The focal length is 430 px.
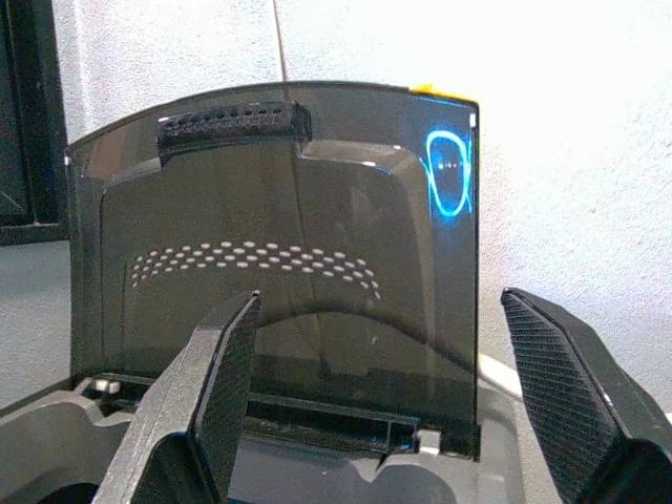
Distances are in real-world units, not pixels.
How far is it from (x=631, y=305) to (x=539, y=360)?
37.5 cm

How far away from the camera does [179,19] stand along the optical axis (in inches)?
20.89

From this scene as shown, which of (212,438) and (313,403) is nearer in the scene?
(212,438)

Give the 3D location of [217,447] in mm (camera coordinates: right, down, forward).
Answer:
(-22, 36, 77)

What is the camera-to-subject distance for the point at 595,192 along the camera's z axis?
390 mm

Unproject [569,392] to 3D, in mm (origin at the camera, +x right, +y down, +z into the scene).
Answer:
(44, 27, 80)

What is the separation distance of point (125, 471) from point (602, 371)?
0.081 metres

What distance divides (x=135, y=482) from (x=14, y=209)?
608 millimetres

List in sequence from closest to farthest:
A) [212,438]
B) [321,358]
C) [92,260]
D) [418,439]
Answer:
[212,438]
[418,439]
[321,358]
[92,260]

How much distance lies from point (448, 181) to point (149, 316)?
31.7 centimetres

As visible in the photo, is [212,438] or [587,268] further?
[587,268]

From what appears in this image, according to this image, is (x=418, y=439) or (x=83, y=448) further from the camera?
(x=83, y=448)

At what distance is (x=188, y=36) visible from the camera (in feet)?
1.732

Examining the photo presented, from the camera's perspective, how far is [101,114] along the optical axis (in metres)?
0.575

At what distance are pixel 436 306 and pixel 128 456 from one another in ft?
0.936

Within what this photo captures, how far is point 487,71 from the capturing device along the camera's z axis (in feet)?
1.369

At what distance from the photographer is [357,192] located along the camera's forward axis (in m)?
0.340

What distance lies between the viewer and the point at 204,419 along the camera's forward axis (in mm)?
71

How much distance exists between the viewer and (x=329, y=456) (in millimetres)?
315

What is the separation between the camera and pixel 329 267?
1.178 feet

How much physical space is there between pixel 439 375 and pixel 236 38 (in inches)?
17.28

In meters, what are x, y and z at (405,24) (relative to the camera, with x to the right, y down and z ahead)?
(0.072, -0.232, 0.442)

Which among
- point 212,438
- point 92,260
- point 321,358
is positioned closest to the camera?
point 212,438
